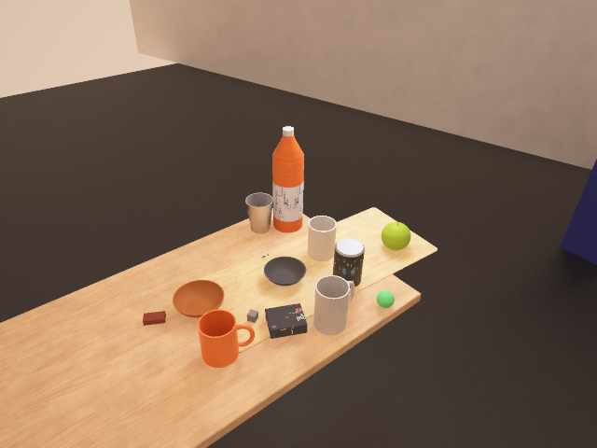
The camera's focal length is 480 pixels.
Question: Which has more distance from the camera: the mug at 332,308 or the cup at 259,214?
Answer: the cup

Question: What distance is the bowl at 198,298 from the camera at? (Unit: m)
Answer: 1.18 m

Question: How much larger is the depth of the spot at pixel 579,340 than that of the spot at pixel 268,210? (Unit: m)
Answer: 0.82 m

Question: Could you estimate how far the bottle at 287,183 is from the camera? (Unit: m)
Answer: 1.32 m

Question: If I drew a straight line from the bottle at 287,183 to the bowl at 198,298, how long would it be? (Unit: m)
Answer: 0.39 m

Question: What's the z-distance of the spot at pixel 269,201 from the camera? (Unit: m)
Answer: 1.41 m

Question: Give me the depth of the spot at pixel 297,220. (Unit: m)
Answer: 1.40 m

Question: Which lies at the greater depth: the spot at pixel 335,332 or the spot at pixel 417,391?
Answer: the spot at pixel 417,391

